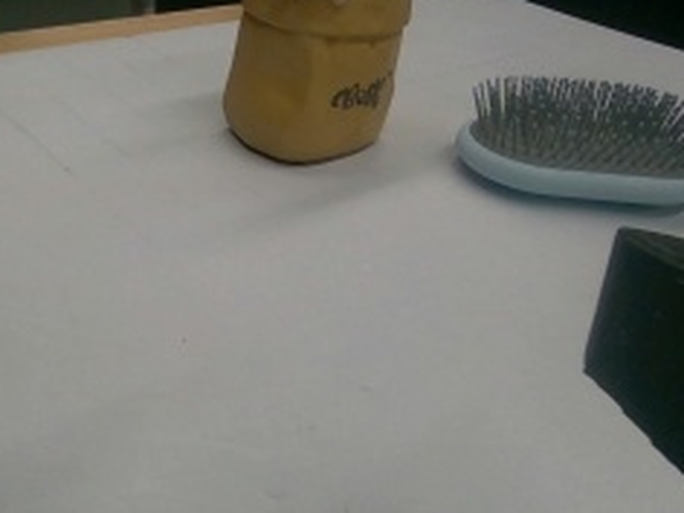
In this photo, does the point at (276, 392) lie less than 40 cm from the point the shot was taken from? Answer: Yep
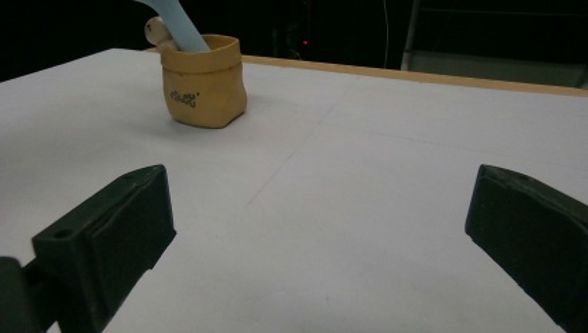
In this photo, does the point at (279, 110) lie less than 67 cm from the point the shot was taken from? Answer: Yep
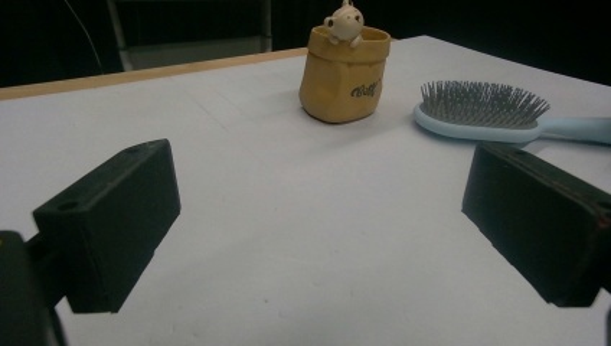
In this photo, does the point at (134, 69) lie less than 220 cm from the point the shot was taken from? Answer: Yep
